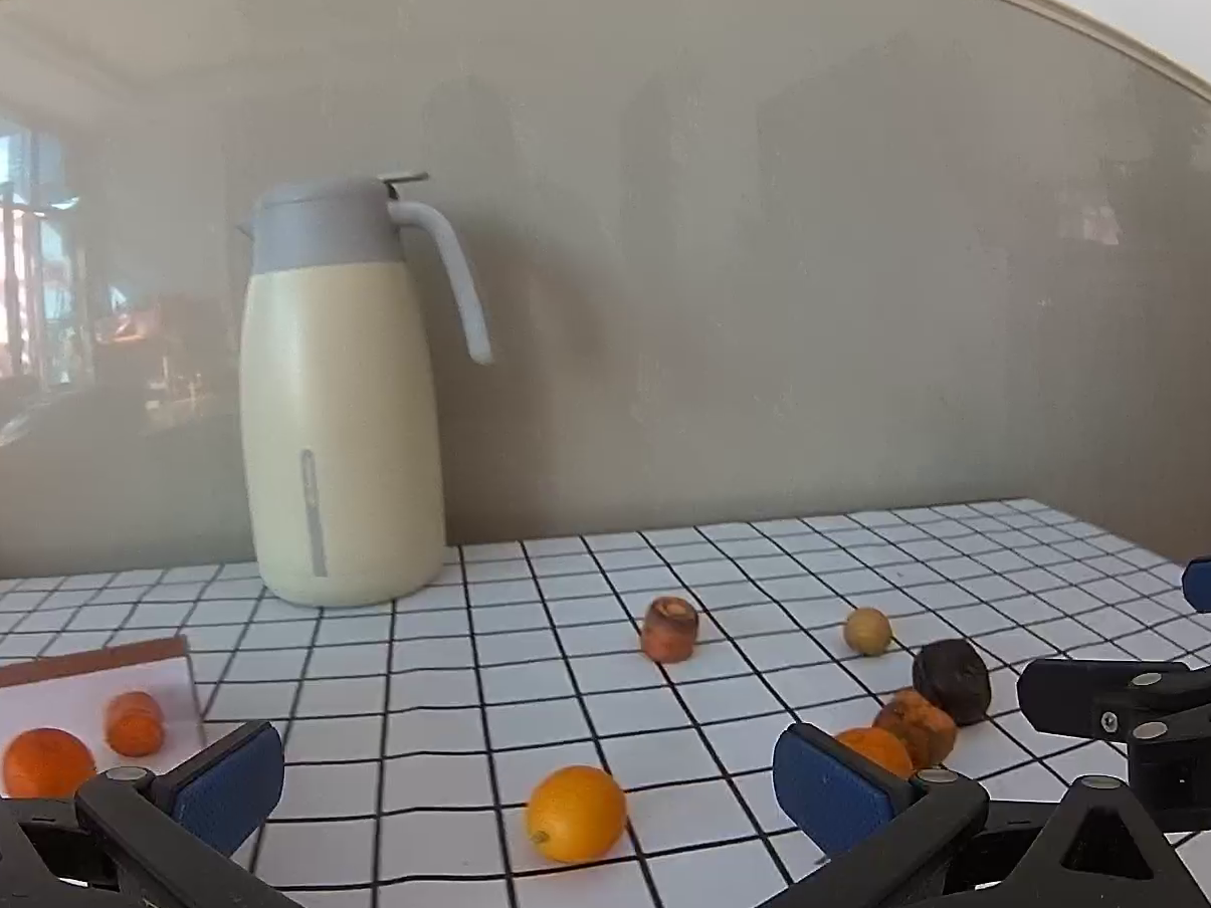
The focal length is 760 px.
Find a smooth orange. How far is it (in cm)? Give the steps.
Position in the image: (578, 809)
Edge pixels: (526, 814), (625, 814)
Apparent size = 625 - 526 = 99 px
Physical size ≈ 3.4 cm
Distance = focal length × physical size / apparent size = 760 × 3.4 / 99 = 26.1 cm
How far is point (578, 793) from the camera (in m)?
0.243
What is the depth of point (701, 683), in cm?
36.6
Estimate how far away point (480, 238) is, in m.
0.544
